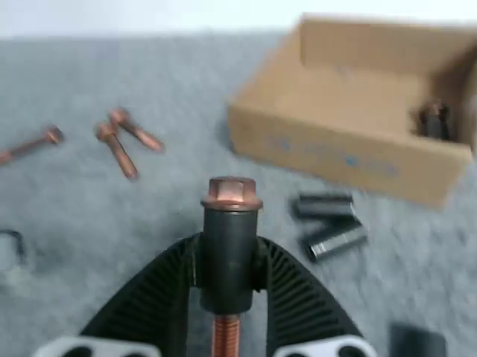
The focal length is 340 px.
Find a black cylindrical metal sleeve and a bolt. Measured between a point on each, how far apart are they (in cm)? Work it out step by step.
Black cylindrical metal sleeve: at (229, 237), depth ≈ 11.2 cm
Bolt: at (106, 132), depth ≈ 30.9 cm
Gap across the image ≈ 13.7 cm
Depth gap = 30.9 − 11.2 = 19.7 cm
Distance = √(gap across the image² + depth gap²) = √(13.7² + 19.7²) = 24.0 cm
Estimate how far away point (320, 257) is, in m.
0.195
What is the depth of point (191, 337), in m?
0.185
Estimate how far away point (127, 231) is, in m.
0.243
